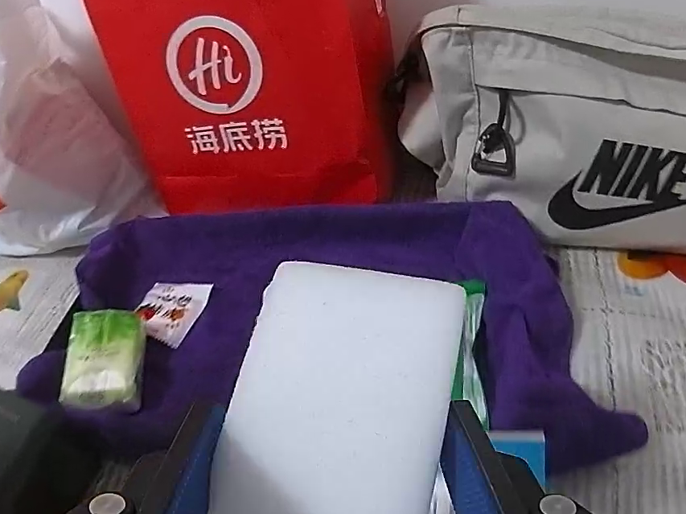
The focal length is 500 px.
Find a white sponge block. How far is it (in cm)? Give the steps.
Pixel: (324, 468)
Endpoints: (228, 410), (438, 455)
Size in pixels = √((438 - 228)² + (455 - 410)²) = 215 px
Actual size ≈ 4.8 cm
Depth = focal length × actual size / size in pixels = 500 × 4.8 / 215 = 11.2 cm
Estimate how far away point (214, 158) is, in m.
0.420
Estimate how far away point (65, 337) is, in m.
0.343
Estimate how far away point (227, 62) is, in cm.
35.0
